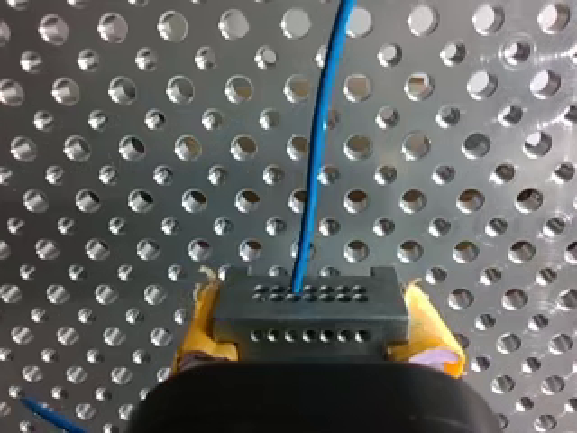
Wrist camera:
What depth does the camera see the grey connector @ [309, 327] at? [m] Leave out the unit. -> 0.123
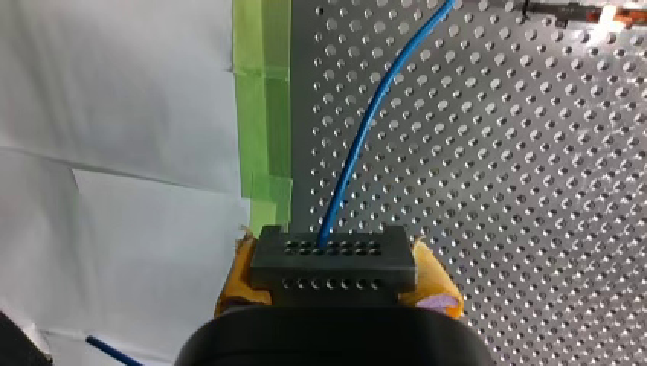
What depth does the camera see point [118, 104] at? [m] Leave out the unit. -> 0.439
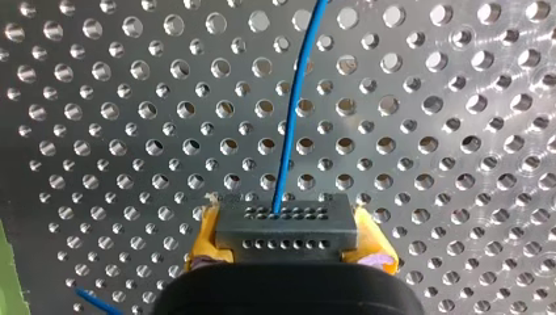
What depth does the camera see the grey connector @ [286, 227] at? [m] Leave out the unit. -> 0.128
